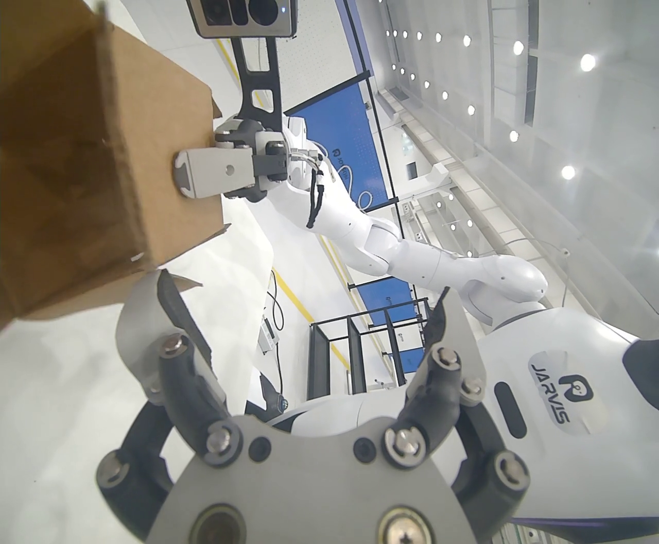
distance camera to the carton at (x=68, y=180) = 75 mm
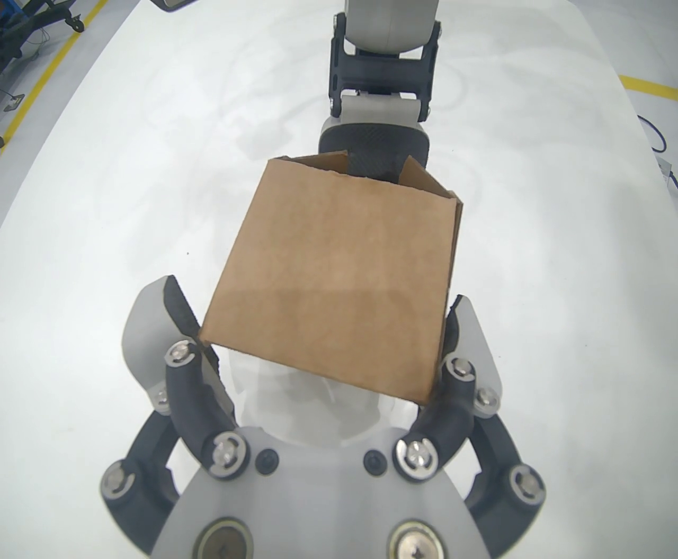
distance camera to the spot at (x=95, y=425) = 151 mm
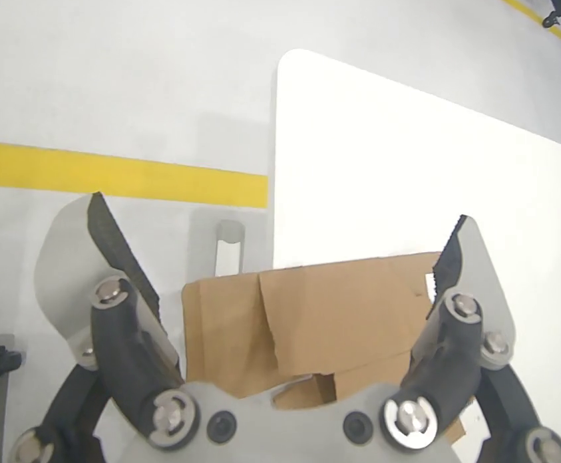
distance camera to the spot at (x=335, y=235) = 260 mm
